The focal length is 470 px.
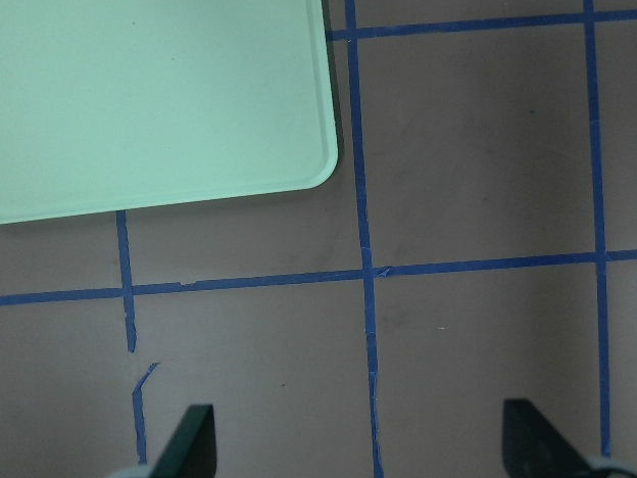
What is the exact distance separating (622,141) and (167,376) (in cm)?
52.1

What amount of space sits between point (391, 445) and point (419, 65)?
0.39 m

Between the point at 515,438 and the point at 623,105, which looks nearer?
the point at 515,438

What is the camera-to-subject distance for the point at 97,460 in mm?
494

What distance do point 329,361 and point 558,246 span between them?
26.3cm

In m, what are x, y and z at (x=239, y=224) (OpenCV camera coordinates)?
(-0.080, -0.015, 0.480)

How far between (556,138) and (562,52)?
8.5 centimetres

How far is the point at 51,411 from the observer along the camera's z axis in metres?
0.49

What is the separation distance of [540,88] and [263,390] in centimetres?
41.6

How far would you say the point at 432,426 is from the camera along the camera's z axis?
49.4cm

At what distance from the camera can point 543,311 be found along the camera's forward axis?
48.7cm

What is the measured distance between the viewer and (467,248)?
0.48 m

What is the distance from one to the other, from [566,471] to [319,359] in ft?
1.28

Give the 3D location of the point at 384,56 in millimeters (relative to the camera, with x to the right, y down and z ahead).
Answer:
(65, -181, 471)

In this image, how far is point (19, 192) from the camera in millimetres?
474

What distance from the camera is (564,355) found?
49.0 centimetres

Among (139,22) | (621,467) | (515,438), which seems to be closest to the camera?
(515,438)

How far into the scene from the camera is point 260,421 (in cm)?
49.3

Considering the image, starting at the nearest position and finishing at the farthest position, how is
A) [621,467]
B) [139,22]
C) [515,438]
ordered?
1. [515,438]
2. [139,22]
3. [621,467]

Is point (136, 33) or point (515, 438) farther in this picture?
point (136, 33)

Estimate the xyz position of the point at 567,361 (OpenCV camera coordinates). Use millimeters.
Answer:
(259, 127, 490)

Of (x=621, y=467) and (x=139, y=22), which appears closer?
(x=139, y=22)

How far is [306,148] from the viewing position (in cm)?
47.3
